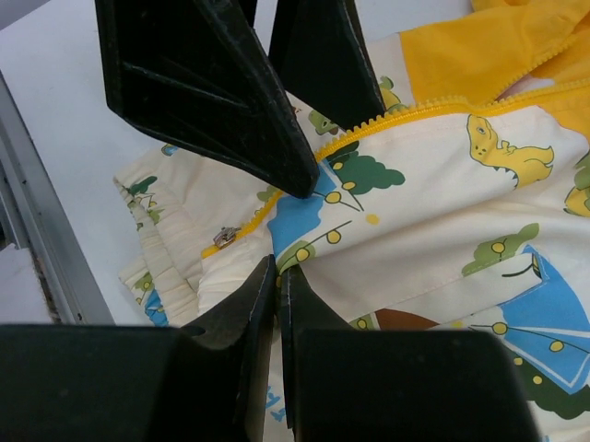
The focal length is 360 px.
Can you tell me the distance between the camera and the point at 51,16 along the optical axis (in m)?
0.533

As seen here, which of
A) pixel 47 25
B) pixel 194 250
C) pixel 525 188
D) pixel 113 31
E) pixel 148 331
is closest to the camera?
pixel 148 331

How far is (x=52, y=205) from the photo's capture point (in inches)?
14.02

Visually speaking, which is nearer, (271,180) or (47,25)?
(271,180)

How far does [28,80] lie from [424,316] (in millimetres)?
553

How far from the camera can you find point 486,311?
0.574ft

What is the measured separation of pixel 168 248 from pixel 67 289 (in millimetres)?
137

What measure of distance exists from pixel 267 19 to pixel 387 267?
36.9cm

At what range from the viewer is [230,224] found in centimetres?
23.0

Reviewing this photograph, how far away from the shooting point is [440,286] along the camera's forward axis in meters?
0.175

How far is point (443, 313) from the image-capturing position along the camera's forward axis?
176 mm

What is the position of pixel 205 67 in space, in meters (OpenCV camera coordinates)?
(-0.031, -0.055, 0.125)

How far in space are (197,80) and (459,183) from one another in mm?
109

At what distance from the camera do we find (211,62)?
0.122 metres

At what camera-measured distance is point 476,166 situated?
0.490 ft

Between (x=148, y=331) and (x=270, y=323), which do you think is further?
(x=270, y=323)

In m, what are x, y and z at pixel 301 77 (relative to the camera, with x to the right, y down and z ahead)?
(0.003, -0.076, 0.184)
